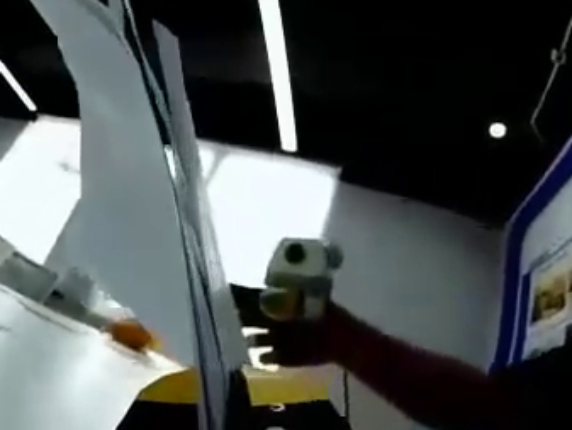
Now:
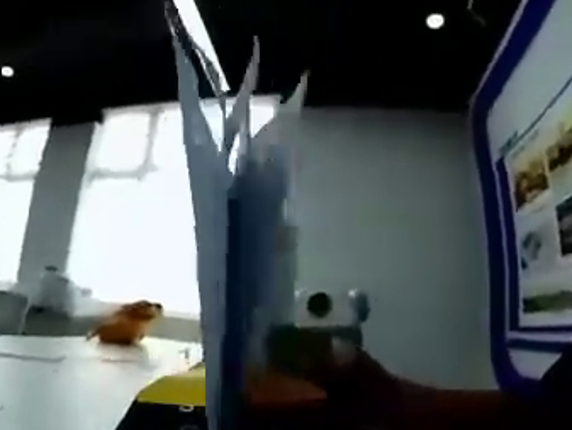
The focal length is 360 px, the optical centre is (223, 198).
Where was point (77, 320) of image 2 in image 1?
[92, 314]
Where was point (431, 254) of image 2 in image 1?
[439, 351]
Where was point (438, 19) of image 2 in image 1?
[500, 129]
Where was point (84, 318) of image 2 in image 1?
[99, 316]
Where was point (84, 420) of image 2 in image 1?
[101, 374]
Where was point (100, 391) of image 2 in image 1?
[114, 365]
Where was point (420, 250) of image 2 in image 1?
[429, 345]
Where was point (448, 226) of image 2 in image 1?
[462, 329]
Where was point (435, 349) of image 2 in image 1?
out of view
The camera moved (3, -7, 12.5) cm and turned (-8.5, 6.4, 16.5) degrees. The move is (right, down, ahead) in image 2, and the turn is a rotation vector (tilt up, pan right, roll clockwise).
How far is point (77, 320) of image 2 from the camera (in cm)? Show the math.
Same point in image 1: (92, 314)
Lens distortion: too large to triangulate
Depth by eye ≈ 221.4 cm
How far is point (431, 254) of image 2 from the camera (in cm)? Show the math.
Same point in image 1: (439, 351)
Lens distortion: too large to triangulate
Depth by eye ≈ 214.6 cm
